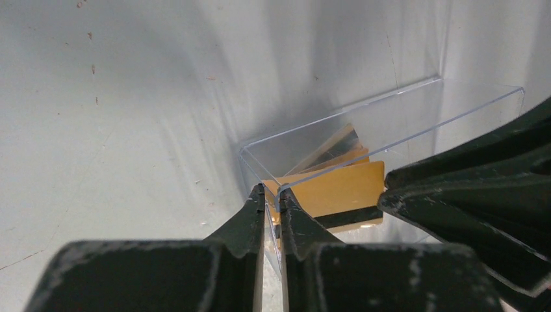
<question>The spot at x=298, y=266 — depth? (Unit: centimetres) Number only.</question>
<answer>4.5</answer>
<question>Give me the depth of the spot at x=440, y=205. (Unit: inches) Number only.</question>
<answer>5.7</answer>
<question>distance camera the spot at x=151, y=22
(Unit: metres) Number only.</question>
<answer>0.136</answer>
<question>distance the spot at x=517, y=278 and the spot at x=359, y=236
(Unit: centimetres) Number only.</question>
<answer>14.5</answer>
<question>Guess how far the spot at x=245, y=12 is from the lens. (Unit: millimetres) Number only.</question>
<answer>153</answer>
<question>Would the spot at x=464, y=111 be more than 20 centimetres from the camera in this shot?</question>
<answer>Yes.</answer>
